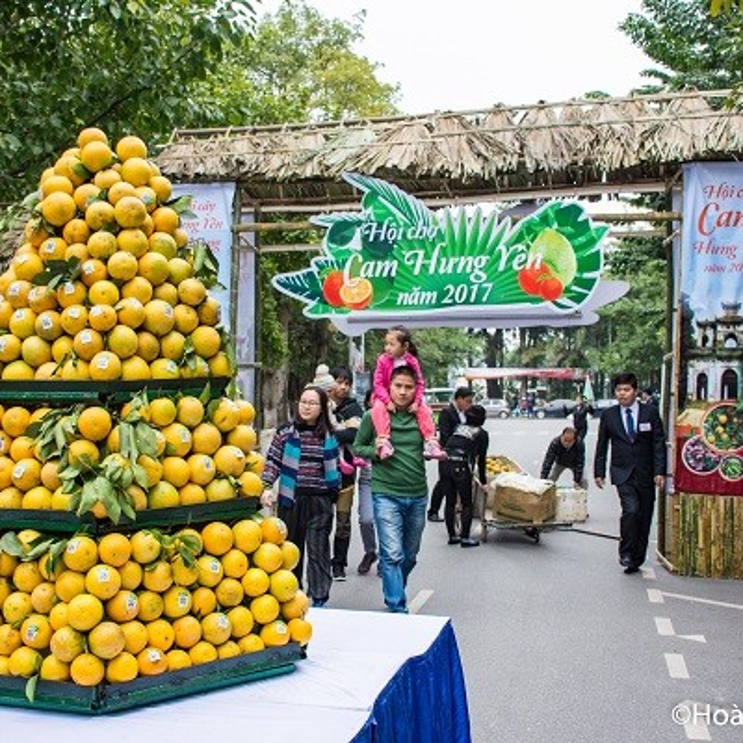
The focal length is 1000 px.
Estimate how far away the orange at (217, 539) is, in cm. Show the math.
Edges: (217, 521), (217, 556)
True size ≈ 10.7 cm
Size in the image = 556 - 521 = 35 px
Distance = focal length · true size / size in the image = 1000 · 10.7 / 35 = 305.7 cm
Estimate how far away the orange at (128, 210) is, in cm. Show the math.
Edges: (131, 195), (130, 228)
True size ≈ 10.5 cm
Size in the image = √((131 - 130)² + (228 - 195)²) = 33 px
Distance = focal length · true size / size in the image = 1000 · 10.5 / 33 = 318.2 cm
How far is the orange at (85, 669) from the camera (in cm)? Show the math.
Edges: (69, 669), (104, 669)
True size ≈ 9.4 cm
Size in the image = 104 - 69 = 35 px
Distance = focal length · true size / size in the image = 1000 · 9.4 / 35 = 268.6 cm
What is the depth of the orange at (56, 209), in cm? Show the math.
Edges: (40, 209), (76, 209)
True size ≈ 11.5 cm
Size in the image = 76 - 40 = 36 px
Distance = focal length · true size / size in the image = 1000 · 11.5 / 36 = 319.4 cm
